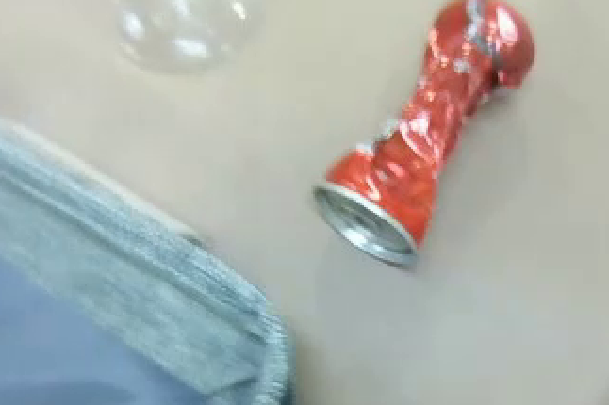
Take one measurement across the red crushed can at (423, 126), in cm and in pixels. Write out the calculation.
True size ≈ 13.0 cm
Endpoints: (354, 243), (499, 1)
Size in pixels = √((499 - 354)² + (243 - 1)²) = 282 px
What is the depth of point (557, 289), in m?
0.32
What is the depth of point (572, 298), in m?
0.31
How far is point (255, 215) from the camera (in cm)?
32.0
